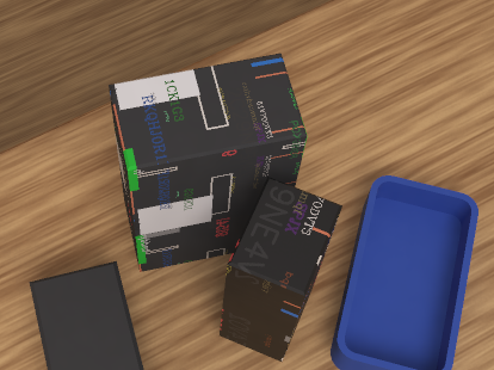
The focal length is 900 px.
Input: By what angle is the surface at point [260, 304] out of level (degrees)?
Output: 90°
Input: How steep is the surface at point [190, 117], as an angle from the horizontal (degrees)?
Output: 0°
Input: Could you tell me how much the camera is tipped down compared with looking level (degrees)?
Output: 62°
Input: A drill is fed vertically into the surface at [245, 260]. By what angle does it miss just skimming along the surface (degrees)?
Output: 88°
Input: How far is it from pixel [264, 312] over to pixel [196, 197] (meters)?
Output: 0.041 metres
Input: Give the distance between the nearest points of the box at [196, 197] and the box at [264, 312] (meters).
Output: 0.005 metres
